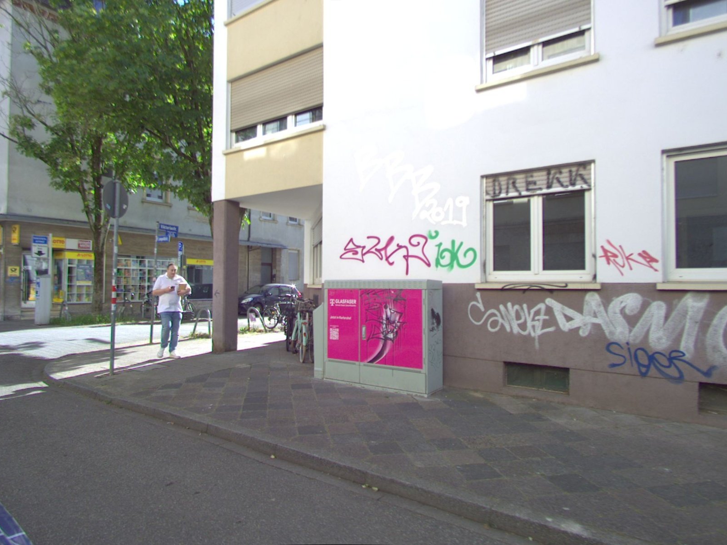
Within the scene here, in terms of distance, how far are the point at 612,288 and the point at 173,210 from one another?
812 inches

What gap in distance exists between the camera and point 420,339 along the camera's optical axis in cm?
587

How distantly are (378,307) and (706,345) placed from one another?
11.8ft

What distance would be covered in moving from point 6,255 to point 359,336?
16.1 m

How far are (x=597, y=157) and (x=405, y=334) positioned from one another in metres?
3.07

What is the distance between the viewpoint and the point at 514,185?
6.03 m

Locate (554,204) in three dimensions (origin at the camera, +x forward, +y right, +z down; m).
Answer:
(9.72, 3.98, -1.39)

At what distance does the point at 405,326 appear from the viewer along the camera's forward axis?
602 cm

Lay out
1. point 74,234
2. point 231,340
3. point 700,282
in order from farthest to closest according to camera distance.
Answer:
point 74,234, point 231,340, point 700,282

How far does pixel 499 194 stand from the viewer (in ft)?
20.1

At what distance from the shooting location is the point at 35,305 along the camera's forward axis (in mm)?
17902

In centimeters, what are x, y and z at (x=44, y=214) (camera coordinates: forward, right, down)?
(1692, -1238, -221)

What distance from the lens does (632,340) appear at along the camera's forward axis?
5.19m

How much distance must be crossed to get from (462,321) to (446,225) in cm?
132

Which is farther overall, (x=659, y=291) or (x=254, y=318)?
(x=254, y=318)

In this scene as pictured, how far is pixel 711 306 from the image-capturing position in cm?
484

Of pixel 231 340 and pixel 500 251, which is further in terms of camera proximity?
pixel 231 340

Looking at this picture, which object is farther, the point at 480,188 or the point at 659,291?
the point at 480,188

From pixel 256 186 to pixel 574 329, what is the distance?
232 inches

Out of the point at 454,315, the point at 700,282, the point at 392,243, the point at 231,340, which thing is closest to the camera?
the point at 700,282

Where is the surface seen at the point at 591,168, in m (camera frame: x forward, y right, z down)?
(5.55, 2.71, -1.20)

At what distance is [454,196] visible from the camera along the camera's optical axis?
6360 millimetres

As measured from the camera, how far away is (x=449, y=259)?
6.38 m
